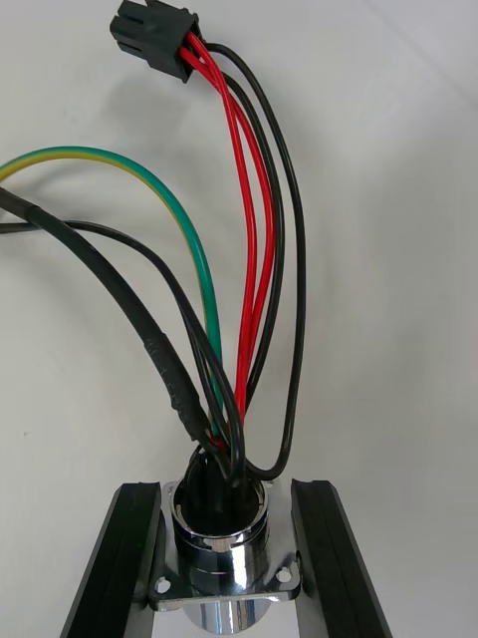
Taking depth into account, what's the distance between pixel x=78, y=500 and pixel x=407, y=245? Answer in inches. A rough figure will do. Tell me briefly. Answer: Roughly 5 inches in a straight line.
how far apart pixel x=114, y=345 and pixel x=108, y=105
Answer in inches. A rough figure will do. Tell me briefly. Answer: Roughly 3 inches in a straight line.
Please report the distance between the lens and pixel x=114, y=345. Answer in inches. A rough figure will do. Tell me briefly. Answer: Its depth is about 5 inches.
Say whether pixel x=108, y=105 is located less than 10 inches from the camera that shot this. Write 1 for yes and 0 for no. Answer: 1
How far off is pixel x=447, y=459 from whoever took this picture? Answer in inches. A rough figure will do. Tell me briefly. Answer: Pixel x=447, y=459 sits about 5 inches away.
Checking: how far is pixel x=407, y=245 from my camera right now? Answer in inches. A rough figure will do. Tell me briefly. Answer: The camera is 5 inches from pixel x=407, y=245.
Depth estimate for pixel x=78, y=500, please. Answer in inches. A rough figure will do. Tell me briefly. Answer: About 5 inches.
What's the range from the camera to pixel x=372, y=263? Answer in inches. A rough figure will do. Tell me briefly. Answer: Its depth is about 5 inches.
